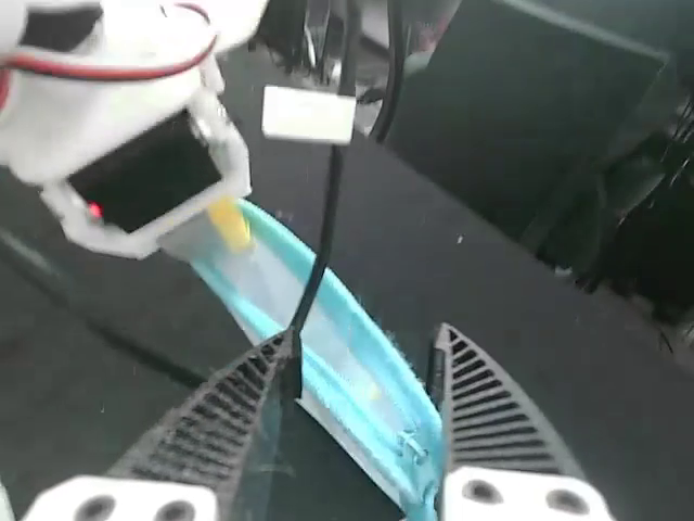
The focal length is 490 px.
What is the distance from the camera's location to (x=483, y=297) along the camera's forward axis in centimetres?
45.2

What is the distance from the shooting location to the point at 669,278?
50.89 inches

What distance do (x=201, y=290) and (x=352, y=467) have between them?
0.180 m

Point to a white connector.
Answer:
(308, 115)

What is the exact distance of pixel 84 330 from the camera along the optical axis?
35.5 cm

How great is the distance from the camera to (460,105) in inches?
30.50

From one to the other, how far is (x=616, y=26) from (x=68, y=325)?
0.747 metres

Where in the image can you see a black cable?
(324, 238)

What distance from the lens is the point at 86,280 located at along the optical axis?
0.386 m

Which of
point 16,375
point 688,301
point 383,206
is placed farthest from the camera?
point 688,301

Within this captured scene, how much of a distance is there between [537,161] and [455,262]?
34.5 centimetres

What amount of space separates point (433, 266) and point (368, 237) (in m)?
0.068

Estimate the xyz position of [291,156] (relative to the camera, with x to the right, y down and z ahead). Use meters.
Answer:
(-0.054, -0.110, 0.545)

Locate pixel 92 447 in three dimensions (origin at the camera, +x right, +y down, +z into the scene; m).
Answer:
(-0.151, 0.118, 0.302)

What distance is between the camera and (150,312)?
0.376 m

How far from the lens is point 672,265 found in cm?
126.6

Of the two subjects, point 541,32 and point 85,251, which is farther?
point 541,32

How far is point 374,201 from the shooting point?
51.9 cm

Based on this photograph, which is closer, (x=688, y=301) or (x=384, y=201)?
(x=384, y=201)
